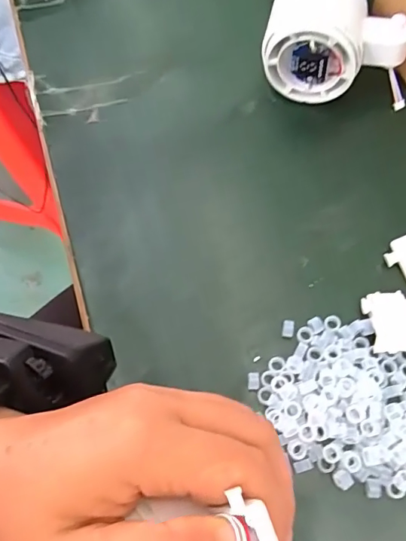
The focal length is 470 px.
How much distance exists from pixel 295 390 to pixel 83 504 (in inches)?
4.66

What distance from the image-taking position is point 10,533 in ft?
0.493

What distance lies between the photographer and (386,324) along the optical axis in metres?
0.242

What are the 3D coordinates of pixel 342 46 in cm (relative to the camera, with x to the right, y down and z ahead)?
(8.0, -12.6, 27.0)

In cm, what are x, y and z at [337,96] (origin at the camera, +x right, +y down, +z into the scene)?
(8.7, -11.0, 30.2)

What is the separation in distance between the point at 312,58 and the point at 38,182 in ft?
2.408

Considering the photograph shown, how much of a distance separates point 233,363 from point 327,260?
8.1 centimetres

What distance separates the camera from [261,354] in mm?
248

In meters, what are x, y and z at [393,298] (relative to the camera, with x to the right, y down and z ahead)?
(0.105, 0.015, 0.247)

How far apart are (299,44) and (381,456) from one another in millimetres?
232

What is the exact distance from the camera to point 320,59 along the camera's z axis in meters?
0.282

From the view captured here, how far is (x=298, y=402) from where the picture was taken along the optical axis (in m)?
0.227

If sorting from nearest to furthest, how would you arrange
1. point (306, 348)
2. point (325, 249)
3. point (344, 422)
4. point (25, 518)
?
point (25, 518) < point (344, 422) < point (306, 348) < point (325, 249)

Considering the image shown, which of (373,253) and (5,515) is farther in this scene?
(373,253)

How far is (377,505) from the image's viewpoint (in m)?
0.213

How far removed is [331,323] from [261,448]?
0.330 ft

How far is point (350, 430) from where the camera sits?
0.721 feet

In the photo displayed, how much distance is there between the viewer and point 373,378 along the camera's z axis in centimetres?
22.7

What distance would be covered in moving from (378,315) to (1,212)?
37.18 inches

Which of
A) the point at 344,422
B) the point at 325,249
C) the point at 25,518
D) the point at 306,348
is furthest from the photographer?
the point at 325,249

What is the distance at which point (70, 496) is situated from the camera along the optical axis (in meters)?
0.150

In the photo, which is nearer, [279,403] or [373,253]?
[279,403]

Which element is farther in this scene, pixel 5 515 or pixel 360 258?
pixel 360 258
